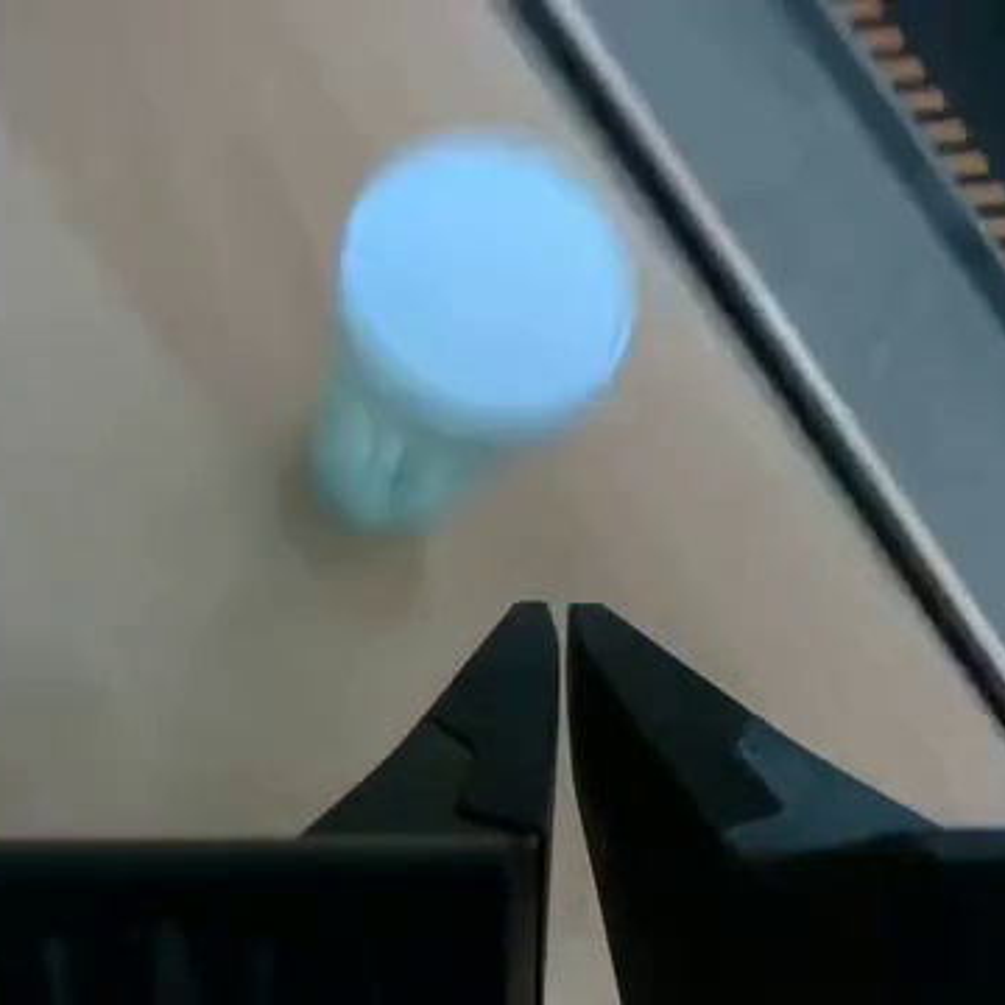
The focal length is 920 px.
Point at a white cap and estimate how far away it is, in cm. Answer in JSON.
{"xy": [487, 280], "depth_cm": 8.2}
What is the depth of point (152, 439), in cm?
12.6
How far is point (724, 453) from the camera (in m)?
0.148
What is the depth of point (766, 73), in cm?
145.5
